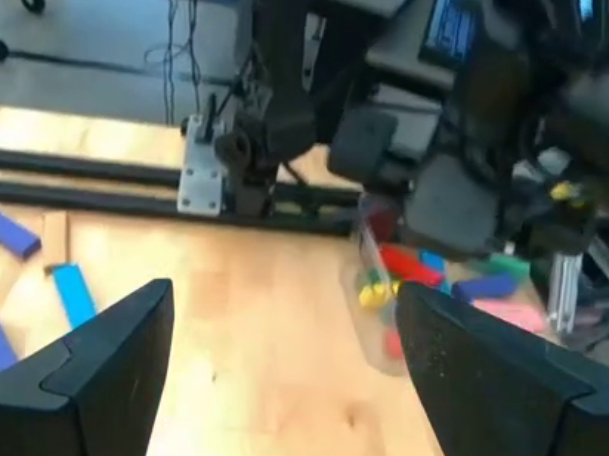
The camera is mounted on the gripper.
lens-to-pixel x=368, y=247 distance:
566mm.
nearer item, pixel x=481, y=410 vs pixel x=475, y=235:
Pixel x=481, y=410.
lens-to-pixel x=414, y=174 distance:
326mm.
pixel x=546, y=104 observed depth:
274mm.
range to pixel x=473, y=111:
298mm.
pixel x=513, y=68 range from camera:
270mm.
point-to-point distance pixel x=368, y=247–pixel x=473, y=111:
285mm.
